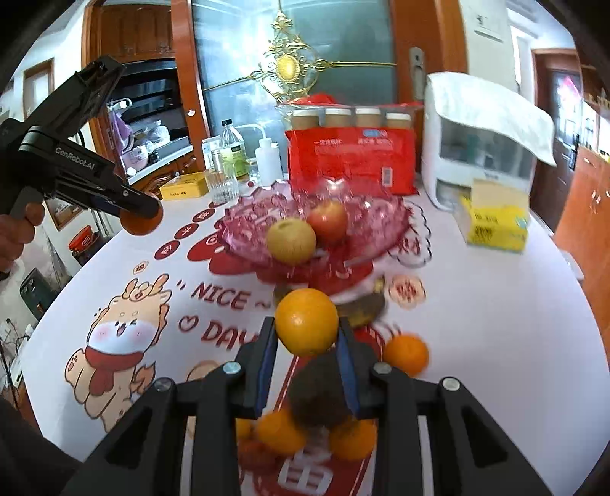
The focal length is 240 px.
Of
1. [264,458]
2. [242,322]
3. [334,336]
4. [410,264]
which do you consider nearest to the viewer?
[334,336]

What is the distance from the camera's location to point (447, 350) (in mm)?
206

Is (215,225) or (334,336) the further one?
(215,225)

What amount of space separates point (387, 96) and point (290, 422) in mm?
681

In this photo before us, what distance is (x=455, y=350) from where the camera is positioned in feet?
0.668

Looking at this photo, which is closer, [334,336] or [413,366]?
[334,336]

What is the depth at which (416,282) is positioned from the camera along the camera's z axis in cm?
28.8

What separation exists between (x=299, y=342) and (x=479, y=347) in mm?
231

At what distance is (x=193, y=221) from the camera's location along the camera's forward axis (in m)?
0.491

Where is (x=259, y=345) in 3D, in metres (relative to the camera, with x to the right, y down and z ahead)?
(-0.020, 0.035, 0.094)

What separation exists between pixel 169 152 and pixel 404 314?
1.825 m

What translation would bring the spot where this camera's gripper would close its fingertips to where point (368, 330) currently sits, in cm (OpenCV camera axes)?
(6.7, 3.8, 11.3)

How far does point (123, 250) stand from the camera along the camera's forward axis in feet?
1.451

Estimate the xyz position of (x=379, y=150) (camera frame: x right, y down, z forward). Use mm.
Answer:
(153, -233, 426)

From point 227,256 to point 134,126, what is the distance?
1.962m

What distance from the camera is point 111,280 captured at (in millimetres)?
355

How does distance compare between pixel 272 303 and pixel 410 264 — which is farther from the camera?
pixel 410 264

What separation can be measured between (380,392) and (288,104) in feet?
1.694

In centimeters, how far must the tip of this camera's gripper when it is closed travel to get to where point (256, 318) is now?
15.7

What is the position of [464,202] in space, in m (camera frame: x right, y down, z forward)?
(0.295, -0.113, 0.351)

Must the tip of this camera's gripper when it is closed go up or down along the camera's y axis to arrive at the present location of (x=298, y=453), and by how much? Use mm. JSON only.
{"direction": "down", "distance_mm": 126}

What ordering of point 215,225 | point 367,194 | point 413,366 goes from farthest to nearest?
point 215,225 > point 367,194 > point 413,366

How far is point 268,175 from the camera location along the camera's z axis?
0.576m

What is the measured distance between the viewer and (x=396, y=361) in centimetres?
18.2

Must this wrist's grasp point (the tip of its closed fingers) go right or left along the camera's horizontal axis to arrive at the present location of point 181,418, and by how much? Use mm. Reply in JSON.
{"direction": "left", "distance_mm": 45}

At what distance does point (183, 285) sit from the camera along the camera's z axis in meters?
0.326

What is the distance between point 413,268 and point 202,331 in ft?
0.967
